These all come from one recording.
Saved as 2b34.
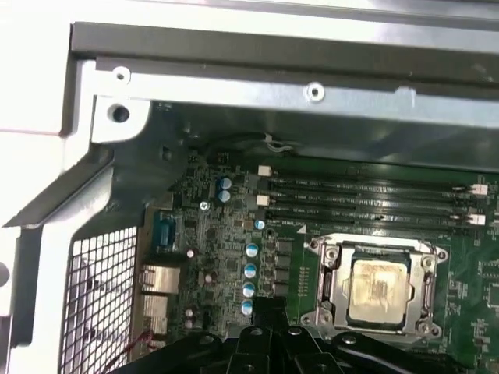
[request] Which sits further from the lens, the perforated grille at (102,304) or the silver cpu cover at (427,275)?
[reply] The silver cpu cover.
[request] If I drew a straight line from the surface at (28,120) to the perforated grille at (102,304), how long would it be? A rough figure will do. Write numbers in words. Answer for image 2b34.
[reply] One hundred six millimetres.
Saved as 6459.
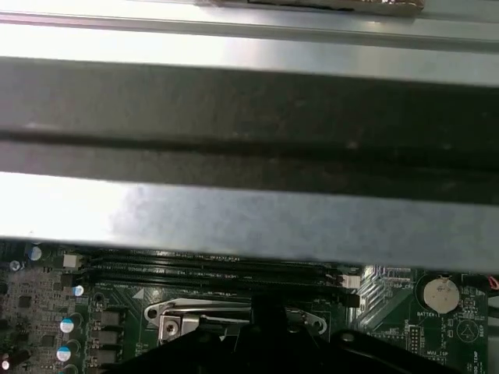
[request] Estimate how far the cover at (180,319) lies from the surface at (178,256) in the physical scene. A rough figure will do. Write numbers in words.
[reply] Thirty-five millimetres.
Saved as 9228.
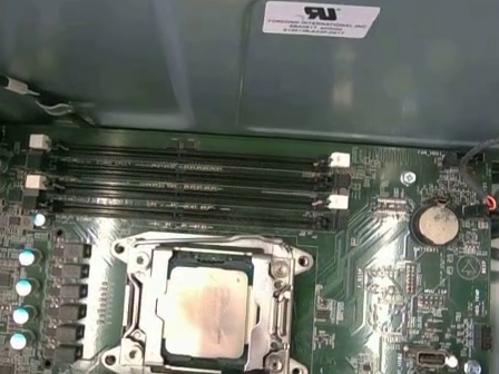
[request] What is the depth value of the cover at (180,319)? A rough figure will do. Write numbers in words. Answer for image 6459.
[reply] One hundred seventy millimetres.
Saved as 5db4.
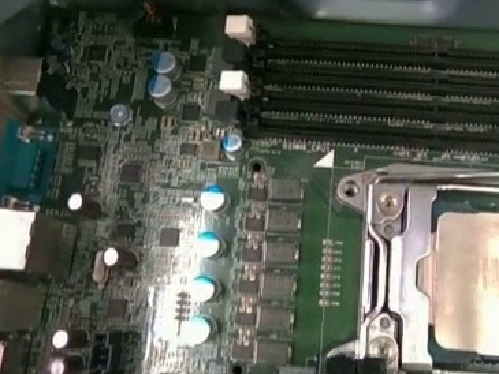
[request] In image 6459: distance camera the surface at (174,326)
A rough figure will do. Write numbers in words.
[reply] One hundred seventy millimetres.
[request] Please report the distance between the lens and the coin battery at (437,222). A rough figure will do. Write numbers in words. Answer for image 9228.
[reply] Two hundred twenty-eight millimetres.
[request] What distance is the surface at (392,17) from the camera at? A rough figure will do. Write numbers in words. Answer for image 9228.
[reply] One hundred twenty-four millimetres.
